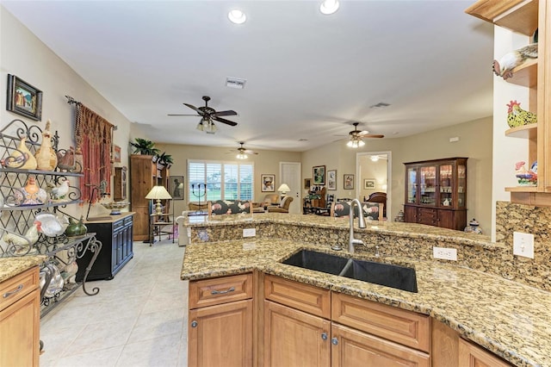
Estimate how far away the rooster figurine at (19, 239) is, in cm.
177.4
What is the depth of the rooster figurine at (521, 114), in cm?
108.4
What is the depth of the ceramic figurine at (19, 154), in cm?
183.1
